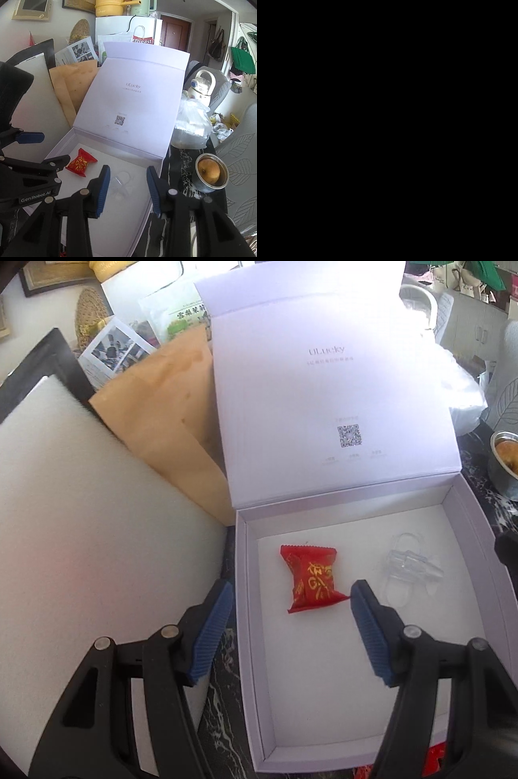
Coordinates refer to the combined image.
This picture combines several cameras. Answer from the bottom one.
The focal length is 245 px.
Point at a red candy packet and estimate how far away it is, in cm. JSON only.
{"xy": [313, 578], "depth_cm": 18.1}
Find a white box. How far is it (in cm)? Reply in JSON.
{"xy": [476, 516], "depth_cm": 17.8}
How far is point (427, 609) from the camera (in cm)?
17.0
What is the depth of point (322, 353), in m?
0.184
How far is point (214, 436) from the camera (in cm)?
20.0
